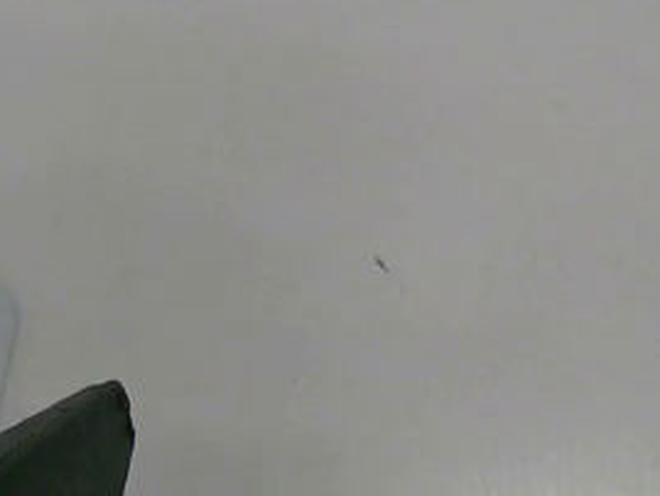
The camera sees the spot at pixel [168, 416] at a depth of 32 cm.
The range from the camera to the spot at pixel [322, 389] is 33 cm.
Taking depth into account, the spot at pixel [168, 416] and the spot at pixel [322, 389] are 5 cm apart.
